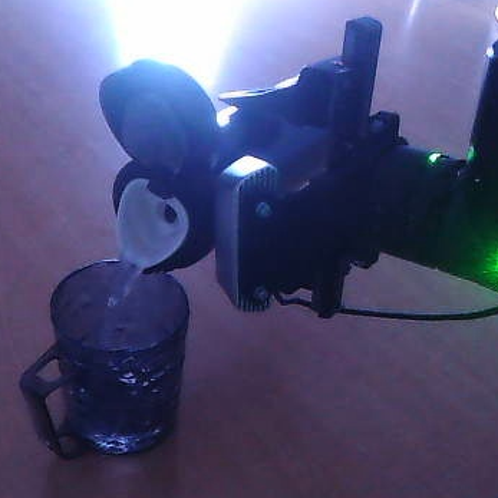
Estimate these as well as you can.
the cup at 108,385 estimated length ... 114 mm.
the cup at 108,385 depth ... 359 mm.
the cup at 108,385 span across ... 78 mm.
